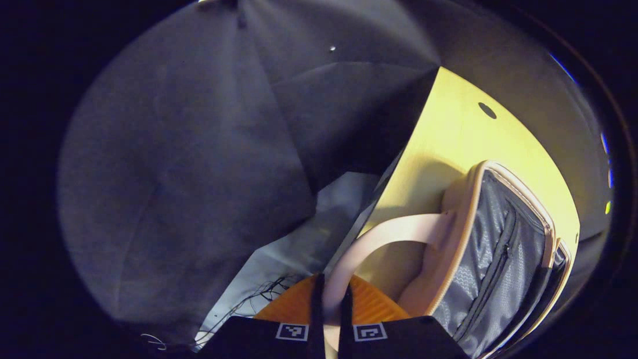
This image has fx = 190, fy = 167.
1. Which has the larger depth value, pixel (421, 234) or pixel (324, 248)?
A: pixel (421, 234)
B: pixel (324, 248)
B: pixel (324, 248)
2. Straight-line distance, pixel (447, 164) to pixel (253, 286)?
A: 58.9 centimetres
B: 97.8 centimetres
B: 97.8 centimetres
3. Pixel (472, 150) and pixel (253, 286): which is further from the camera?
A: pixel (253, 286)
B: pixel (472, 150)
A: pixel (253, 286)
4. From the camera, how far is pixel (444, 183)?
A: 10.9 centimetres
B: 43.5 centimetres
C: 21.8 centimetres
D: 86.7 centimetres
C: 21.8 centimetres
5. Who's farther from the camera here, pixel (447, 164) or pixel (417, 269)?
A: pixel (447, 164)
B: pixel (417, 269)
A: pixel (447, 164)
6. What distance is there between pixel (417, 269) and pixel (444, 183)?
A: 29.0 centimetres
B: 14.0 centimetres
B: 14.0 centimetres
